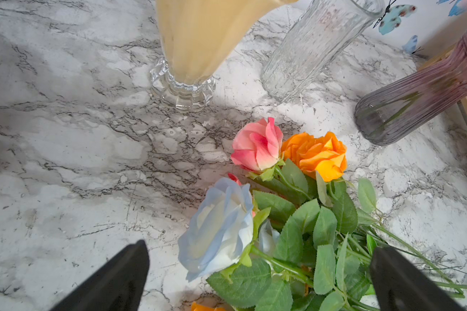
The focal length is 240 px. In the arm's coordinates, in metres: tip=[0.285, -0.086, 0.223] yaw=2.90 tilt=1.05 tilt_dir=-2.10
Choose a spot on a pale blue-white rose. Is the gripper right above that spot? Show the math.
Pale blue-white rose: at (216, 228)
Spot straight below the gripper: (196, 261)
Error right in the image ≈ 0.012 m
Error up in the image ≈ 0.022 m
Image right, in the arm's axes = (cos(yaw), sin(yaw)) = (cos(2.90), sin(2.90)) = (-0.971, 0.239)
Image up, in the arm's axes = (-sin(yaw), cos(yaw)) = (-0.239, -0.971)
Move = error right * image right + error up * image up = 0.012 * (-0.971, 0.239) + 0.022 * (-0.239, -0.971) = (-0.017, -0.018) m
Target = tip + move = (0.285, -0.086) + (-0.017, -0.018) = (0.268, -0.104) m
Distance to move = sqrt((-0.017)^2 + (-0.018)^2) = 0.025 m
Lined up (within 0.02 m)? 0.025 >= 0.02, so no
